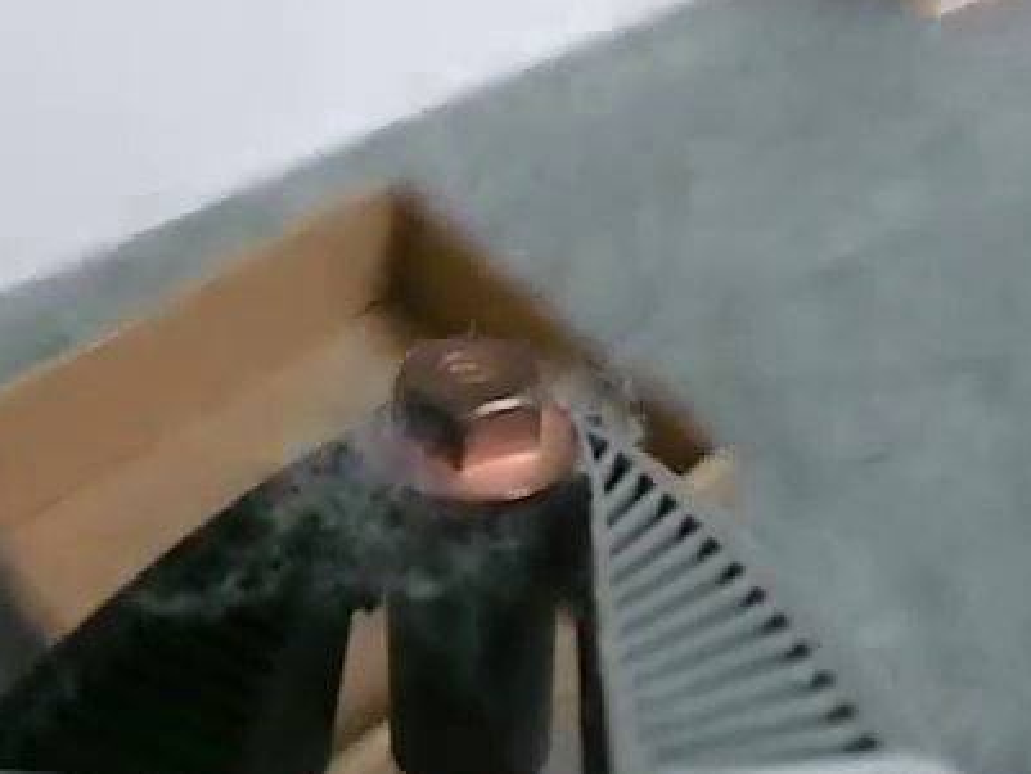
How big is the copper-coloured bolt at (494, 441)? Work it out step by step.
Actual size ~ 1.8 cm
Endpoints: (448, 340), (519, 497)
Size in the image = sqrt((519 - 448)**2 + (497 - 340)**2) = 172 px
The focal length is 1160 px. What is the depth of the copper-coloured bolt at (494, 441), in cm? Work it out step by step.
Distance = focal length * actual size / size in the image = 1160 * 1.8 / 172 = 12.1 cm
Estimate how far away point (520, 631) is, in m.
0.118
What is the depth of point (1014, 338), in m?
0.394
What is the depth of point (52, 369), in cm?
33.0
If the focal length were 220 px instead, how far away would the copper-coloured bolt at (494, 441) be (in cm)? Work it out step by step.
Distance = focal length * actual size / size in the image = 220 * 1.8 / 172 = 2.3 cm
